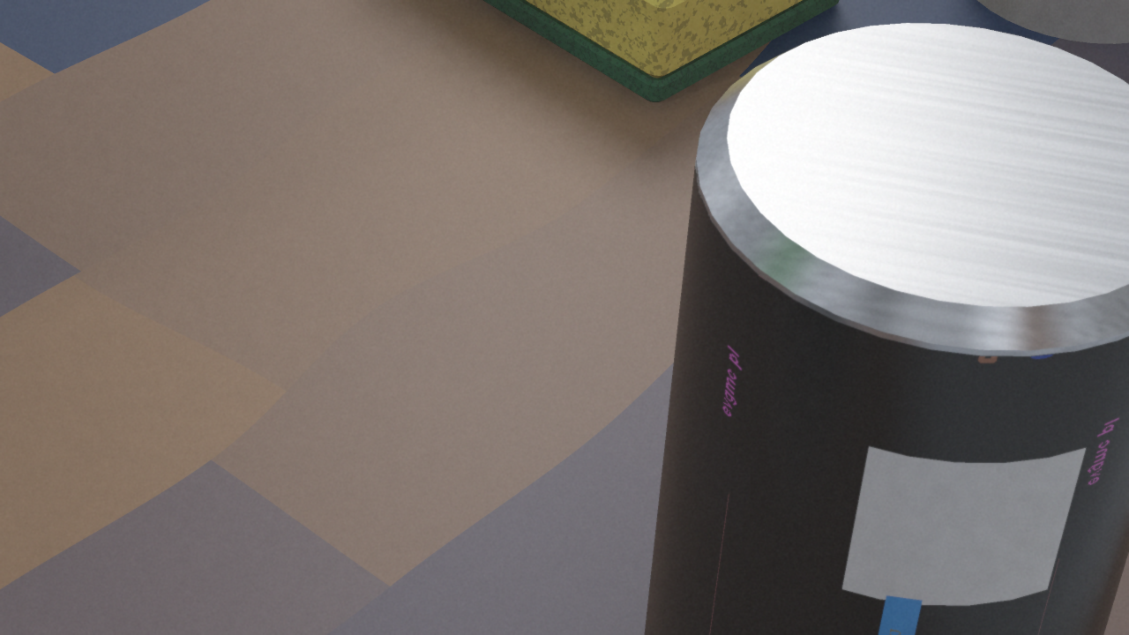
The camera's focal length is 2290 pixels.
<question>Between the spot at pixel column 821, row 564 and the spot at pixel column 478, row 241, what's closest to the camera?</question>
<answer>spot at pixel column 821, row 564</answer>
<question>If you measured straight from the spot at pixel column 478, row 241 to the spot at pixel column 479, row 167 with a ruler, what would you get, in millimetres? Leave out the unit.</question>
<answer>26</answer>
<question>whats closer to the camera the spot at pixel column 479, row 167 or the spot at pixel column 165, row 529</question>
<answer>spot at pixel column 165, row 529</answer>
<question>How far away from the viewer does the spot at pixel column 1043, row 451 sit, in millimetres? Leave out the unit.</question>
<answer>309</answer>
